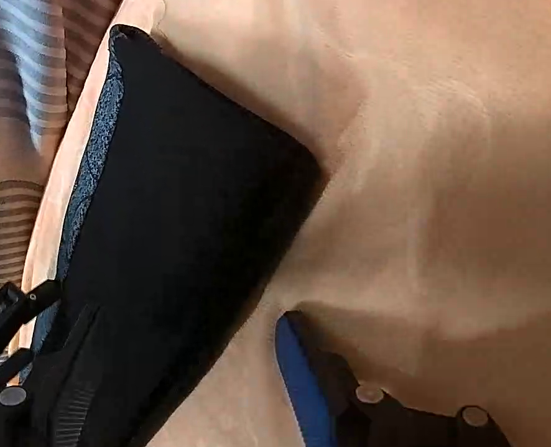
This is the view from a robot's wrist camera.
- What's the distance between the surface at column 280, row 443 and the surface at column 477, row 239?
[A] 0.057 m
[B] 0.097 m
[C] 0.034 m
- B
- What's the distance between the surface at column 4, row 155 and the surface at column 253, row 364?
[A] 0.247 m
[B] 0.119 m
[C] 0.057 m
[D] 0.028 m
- A
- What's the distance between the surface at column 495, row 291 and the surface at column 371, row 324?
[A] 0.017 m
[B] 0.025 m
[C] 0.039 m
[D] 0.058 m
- C
